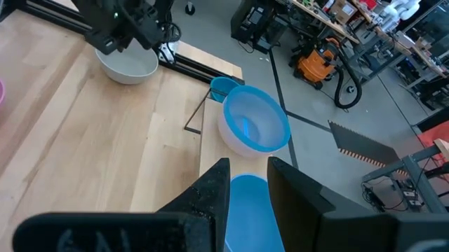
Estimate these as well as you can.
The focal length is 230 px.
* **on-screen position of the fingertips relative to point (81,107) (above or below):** below
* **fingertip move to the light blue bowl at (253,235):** 1.5 inches to the right, then 10.3 inches down, then 8.2 inches forward
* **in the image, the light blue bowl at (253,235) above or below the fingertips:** below
